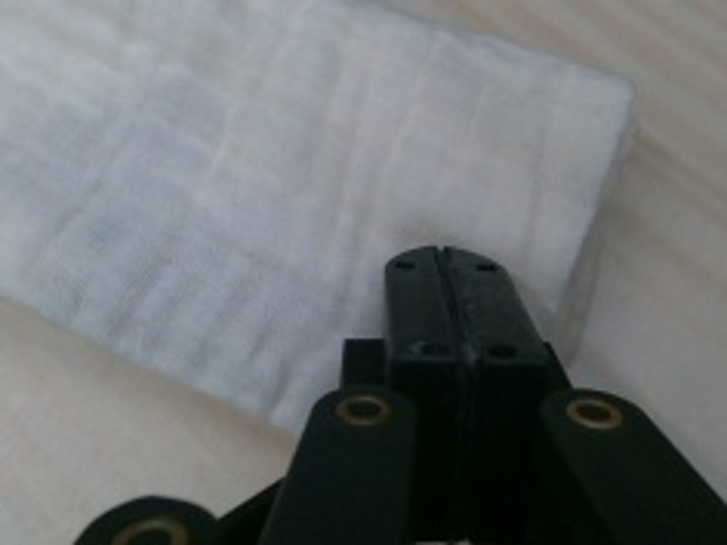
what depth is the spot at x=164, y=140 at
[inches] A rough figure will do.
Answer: Around 4 in.
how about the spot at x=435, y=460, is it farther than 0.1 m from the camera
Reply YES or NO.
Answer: NO
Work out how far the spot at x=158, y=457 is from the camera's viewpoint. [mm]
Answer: Around 114 mm.
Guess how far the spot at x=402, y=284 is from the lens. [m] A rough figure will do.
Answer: Maybe 0.09 m.
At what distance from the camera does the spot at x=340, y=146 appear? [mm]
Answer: Roughly 107 mm.
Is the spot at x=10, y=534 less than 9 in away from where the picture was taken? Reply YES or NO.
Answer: YES
